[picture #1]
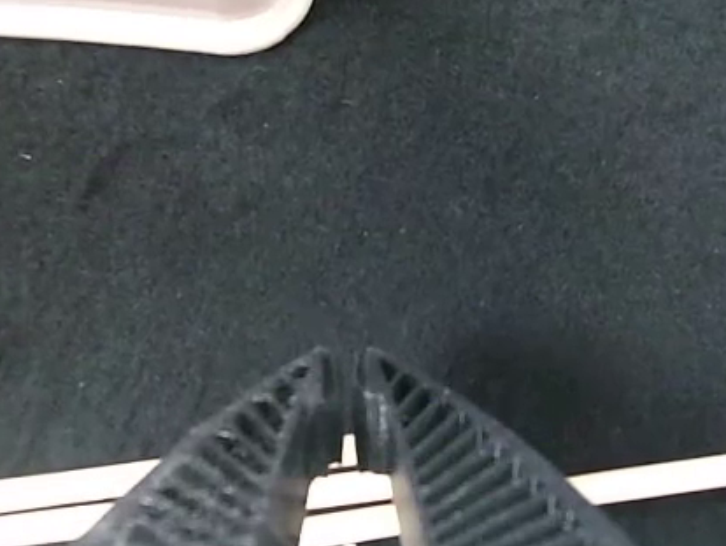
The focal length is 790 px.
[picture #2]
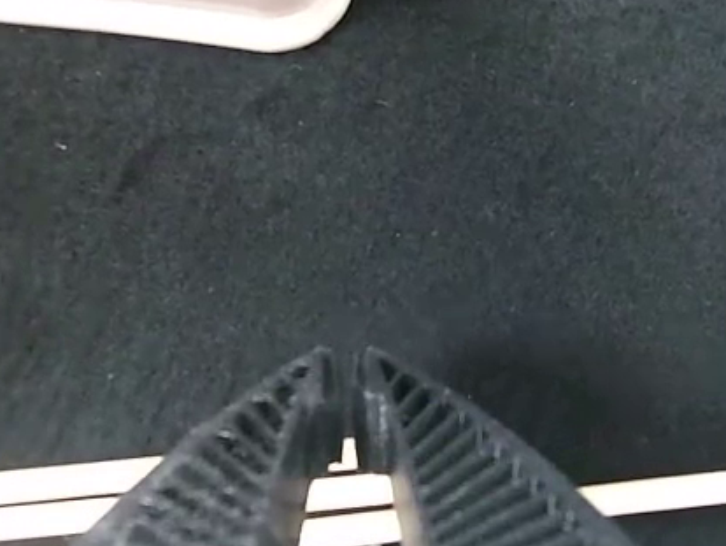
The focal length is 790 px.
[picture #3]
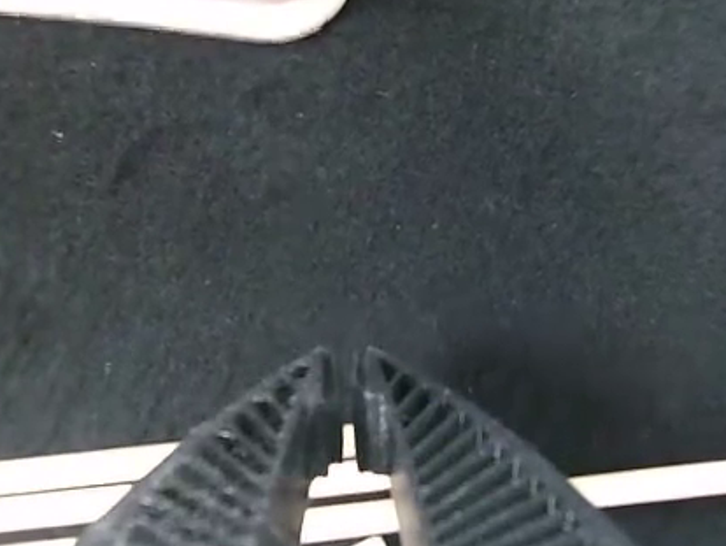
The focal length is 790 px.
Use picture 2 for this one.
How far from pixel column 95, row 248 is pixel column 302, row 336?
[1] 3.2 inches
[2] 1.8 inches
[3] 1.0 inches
2
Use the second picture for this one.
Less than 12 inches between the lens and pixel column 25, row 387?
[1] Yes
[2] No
1
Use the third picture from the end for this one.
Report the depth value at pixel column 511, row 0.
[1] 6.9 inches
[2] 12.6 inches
1
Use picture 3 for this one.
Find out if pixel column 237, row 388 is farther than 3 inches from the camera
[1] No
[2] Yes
2
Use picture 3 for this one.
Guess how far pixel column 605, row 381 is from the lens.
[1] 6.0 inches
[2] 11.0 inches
1
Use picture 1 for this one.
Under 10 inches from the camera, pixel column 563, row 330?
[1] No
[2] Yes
2
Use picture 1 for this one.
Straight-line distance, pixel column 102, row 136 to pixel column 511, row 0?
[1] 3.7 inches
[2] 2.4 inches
1
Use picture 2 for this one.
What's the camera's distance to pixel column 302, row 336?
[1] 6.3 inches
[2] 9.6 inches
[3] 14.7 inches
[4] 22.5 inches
1
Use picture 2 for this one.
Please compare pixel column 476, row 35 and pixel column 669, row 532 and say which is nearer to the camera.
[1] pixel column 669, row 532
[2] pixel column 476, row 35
1
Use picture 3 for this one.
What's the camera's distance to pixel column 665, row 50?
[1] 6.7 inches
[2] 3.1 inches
1
